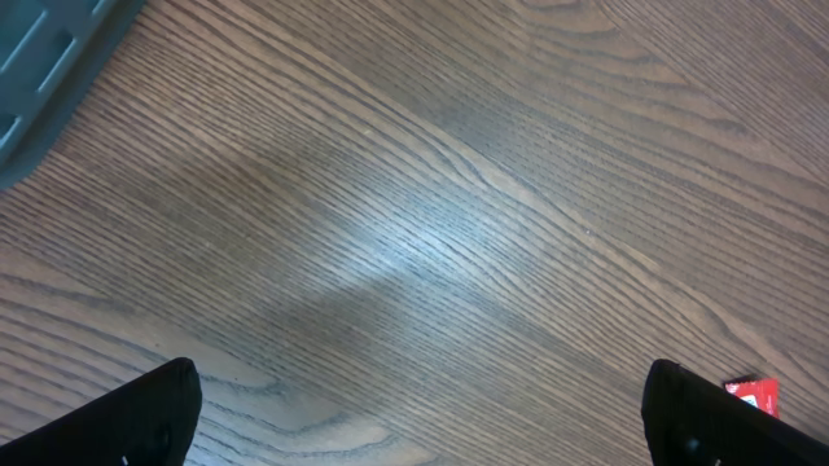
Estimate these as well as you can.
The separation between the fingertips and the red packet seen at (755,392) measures 30.5 centimetres.
